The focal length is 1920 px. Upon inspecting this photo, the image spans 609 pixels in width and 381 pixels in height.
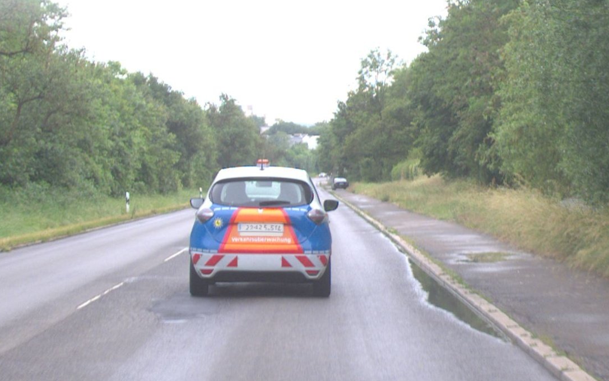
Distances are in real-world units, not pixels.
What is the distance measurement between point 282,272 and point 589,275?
4704mm

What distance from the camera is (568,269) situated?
2652 cm

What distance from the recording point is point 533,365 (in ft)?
48.8

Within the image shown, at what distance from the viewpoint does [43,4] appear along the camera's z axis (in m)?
67.5

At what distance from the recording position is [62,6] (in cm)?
6814

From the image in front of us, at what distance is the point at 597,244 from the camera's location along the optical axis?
28292mm

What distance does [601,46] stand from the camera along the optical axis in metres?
25.0

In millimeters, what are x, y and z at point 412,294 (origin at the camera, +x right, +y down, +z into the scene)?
(1308, 1251, 23237)

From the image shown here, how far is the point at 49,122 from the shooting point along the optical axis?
71.9 meters

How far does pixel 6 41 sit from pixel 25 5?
242cm

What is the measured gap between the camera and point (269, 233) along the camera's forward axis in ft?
72.0

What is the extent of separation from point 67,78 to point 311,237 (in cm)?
4724

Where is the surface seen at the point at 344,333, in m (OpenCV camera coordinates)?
(0.37, 1.30, 17.72)

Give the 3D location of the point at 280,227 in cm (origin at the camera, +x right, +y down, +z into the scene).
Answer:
(-28, 42, 2197)

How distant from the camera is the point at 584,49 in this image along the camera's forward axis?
28.9 m

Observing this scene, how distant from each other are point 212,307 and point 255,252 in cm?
169
